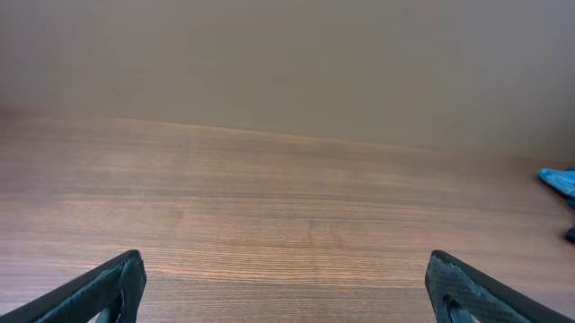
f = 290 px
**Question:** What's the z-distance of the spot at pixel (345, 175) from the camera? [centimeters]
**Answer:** 50.7

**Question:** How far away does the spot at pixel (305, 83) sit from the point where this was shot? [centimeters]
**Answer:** 57.6

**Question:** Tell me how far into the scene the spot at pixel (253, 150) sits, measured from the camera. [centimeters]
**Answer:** 53.9

